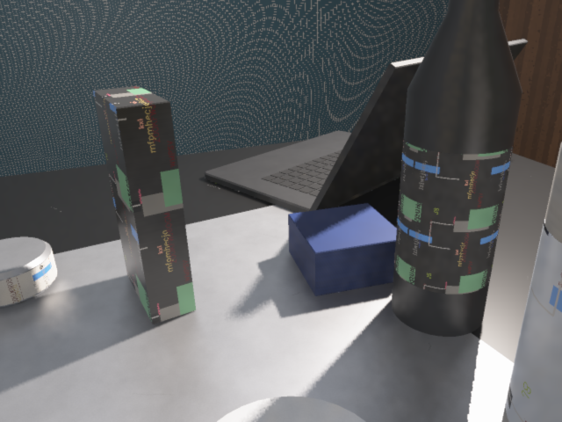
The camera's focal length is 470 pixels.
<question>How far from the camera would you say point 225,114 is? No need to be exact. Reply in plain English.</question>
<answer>2.91 meters or so.</answer>
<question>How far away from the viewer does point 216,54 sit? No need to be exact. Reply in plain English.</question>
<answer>2.76 meters or so.</answer>
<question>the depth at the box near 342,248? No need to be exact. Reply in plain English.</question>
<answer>The camera is 0.42 meters from the box near 342,248.</answer>
